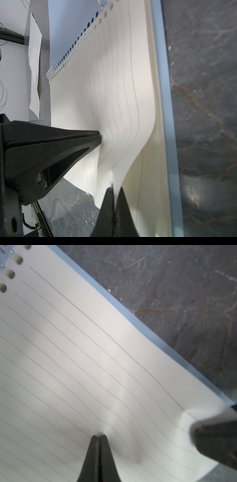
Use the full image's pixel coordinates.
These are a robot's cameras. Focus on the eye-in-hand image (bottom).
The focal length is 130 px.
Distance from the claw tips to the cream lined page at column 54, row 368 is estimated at 6 centimeters.
